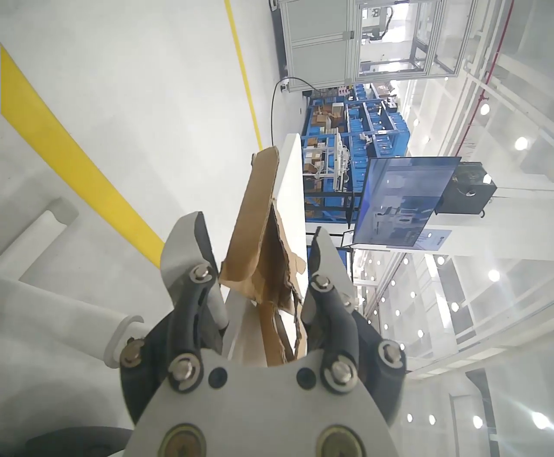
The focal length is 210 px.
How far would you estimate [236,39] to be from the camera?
1401 millimetres

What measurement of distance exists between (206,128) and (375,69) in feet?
9.433

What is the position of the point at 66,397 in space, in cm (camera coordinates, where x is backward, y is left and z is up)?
(-46.8, 50.5, -41.9)

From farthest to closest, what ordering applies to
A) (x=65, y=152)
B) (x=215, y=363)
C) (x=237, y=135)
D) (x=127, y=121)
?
(x=237, y=135) → (x=127, y=121) → (x=65, y=152) → (x=215, y=363)

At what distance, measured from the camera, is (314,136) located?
4161 millimetres

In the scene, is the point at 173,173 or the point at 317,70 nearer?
the point at 173,173

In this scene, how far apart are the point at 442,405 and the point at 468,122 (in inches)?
259.83

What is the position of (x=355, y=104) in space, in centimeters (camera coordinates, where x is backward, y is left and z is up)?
(-472.3, -213.5, 301.5)

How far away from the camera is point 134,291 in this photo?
730mm

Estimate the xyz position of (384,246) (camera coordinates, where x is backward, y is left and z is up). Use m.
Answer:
(-2.966, -1.749, -0.200)

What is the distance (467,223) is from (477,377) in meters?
3.551

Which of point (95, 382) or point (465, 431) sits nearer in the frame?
point (95, 382)

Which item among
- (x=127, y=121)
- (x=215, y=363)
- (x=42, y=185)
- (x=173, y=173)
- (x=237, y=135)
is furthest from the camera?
(x=237, y=135)

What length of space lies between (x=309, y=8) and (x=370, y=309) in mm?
6899

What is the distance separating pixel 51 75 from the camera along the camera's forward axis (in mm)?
452

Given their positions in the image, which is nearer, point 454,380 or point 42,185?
point 42,185

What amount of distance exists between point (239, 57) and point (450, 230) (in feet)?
12.260

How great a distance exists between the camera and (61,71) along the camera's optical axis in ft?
1.550

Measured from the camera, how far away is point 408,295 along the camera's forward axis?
223.65 inches

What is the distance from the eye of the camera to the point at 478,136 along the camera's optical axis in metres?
4.271

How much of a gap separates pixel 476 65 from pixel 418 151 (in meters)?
2.134

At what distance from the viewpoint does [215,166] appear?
122.9 cm

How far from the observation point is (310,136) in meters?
4.292
